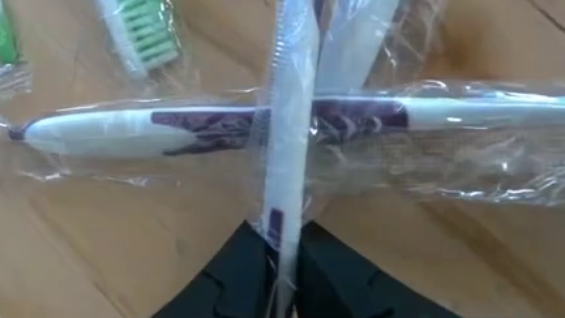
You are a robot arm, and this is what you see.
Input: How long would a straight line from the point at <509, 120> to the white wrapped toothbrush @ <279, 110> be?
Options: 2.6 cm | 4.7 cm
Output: 4.7 cm
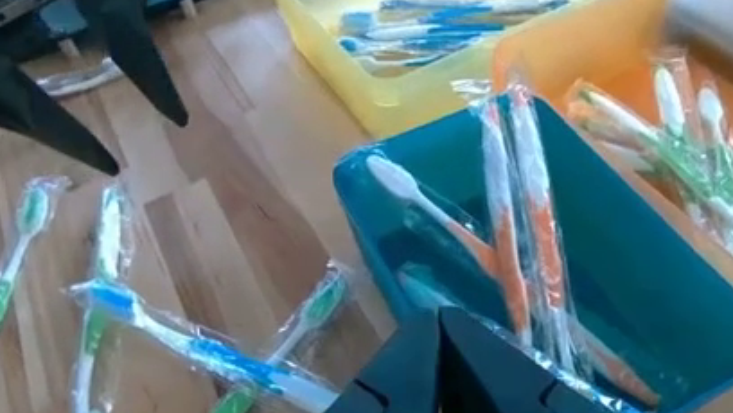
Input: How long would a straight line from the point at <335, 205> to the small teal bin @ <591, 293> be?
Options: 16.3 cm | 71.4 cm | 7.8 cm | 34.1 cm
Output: 16.3 cm
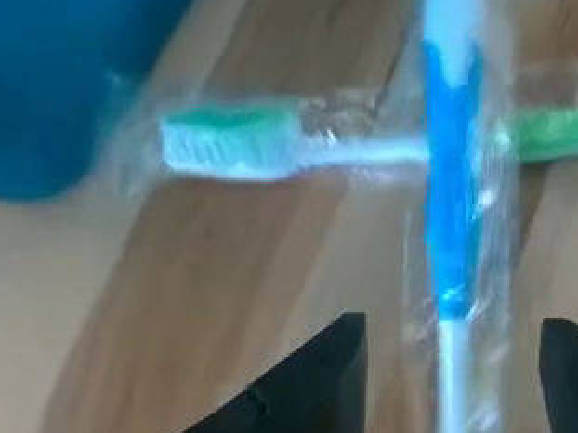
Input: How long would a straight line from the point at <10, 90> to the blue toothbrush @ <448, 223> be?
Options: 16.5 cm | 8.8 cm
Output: 8.8 cm
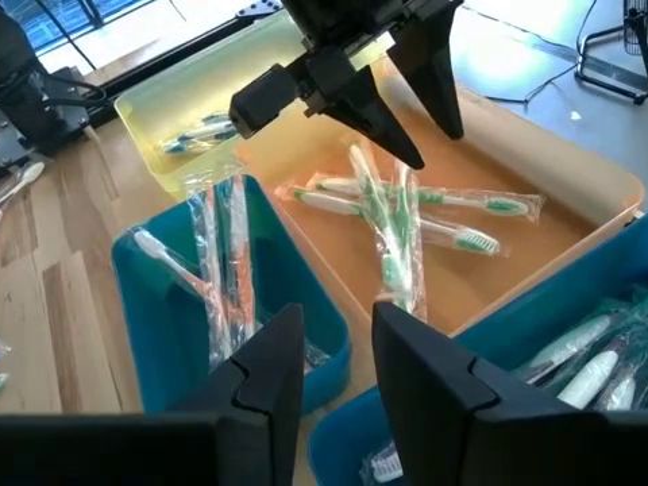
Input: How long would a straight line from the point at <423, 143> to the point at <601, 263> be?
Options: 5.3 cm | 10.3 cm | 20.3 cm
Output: 20.3 cm
